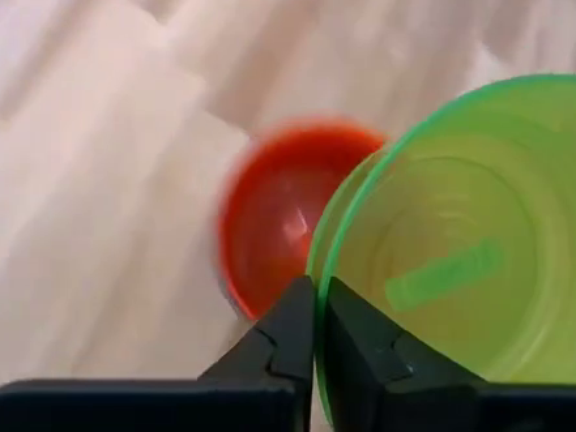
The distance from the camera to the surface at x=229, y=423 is 1.4 inches.
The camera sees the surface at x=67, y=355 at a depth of 9.2 inches.
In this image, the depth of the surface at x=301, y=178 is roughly 10.7 inches.
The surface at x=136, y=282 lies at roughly 9.9 inches from the camera.
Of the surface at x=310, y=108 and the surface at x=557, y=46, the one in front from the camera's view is the surface at x=310, y=108.
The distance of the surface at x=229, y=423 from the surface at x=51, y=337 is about 9.6 inches.
